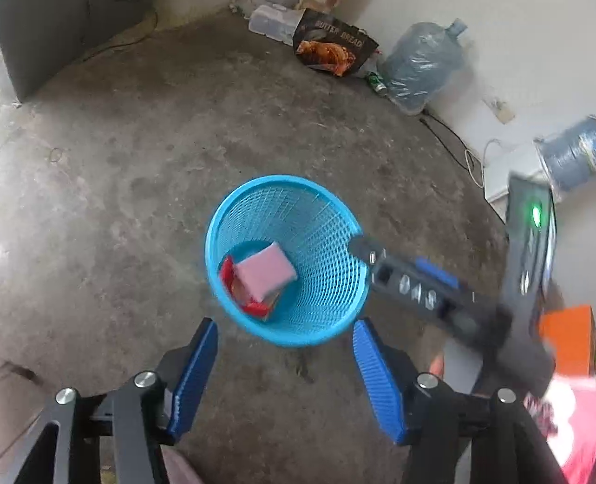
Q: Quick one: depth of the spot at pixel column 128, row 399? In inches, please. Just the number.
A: 2.4
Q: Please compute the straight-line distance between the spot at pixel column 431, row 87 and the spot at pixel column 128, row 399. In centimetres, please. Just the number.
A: 126.4
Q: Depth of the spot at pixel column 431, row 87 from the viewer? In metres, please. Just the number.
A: 0.948
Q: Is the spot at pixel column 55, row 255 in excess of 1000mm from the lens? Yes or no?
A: No.
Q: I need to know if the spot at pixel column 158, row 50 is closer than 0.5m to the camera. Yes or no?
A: No.
